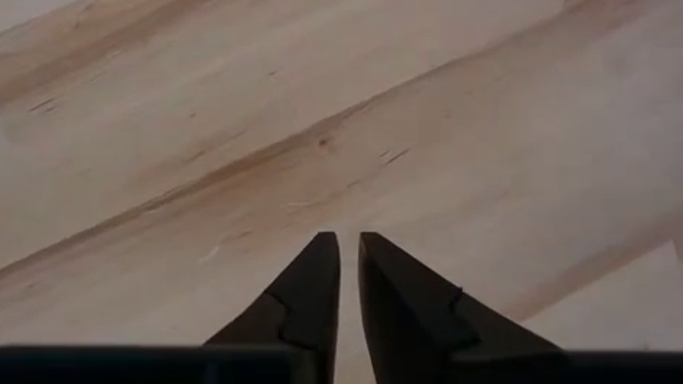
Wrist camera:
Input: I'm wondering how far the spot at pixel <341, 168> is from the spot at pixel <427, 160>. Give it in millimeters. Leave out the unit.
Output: 43
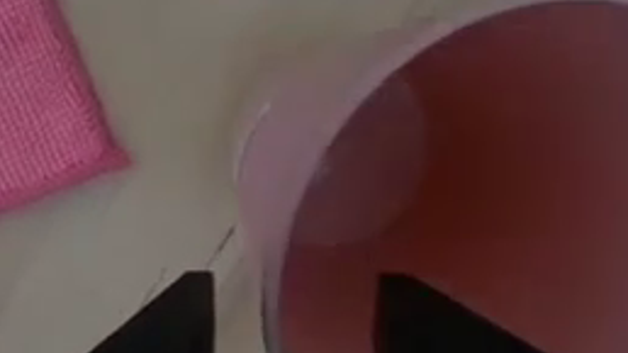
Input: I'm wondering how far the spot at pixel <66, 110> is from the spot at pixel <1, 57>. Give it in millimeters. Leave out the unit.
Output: 20
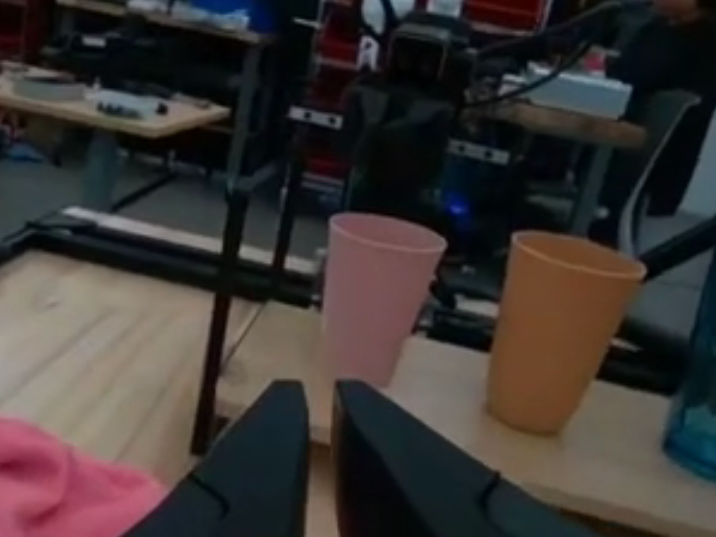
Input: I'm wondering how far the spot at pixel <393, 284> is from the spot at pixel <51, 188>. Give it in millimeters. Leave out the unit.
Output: 3346
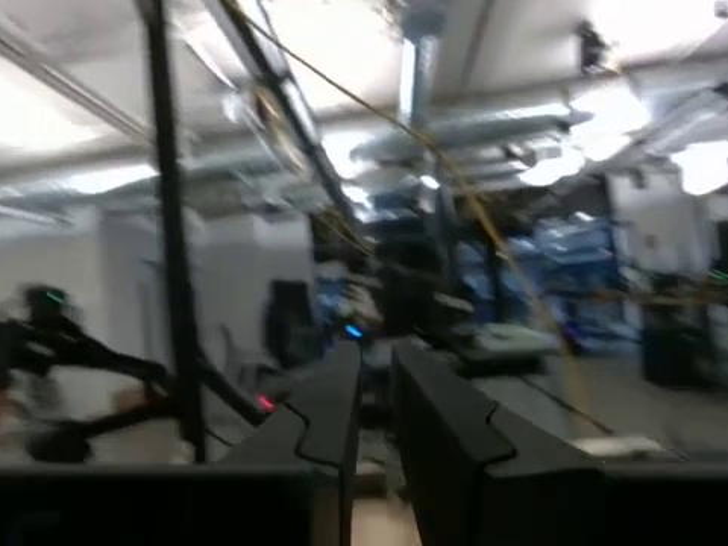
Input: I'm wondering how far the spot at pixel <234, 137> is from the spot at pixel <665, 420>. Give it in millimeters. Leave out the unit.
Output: 4339
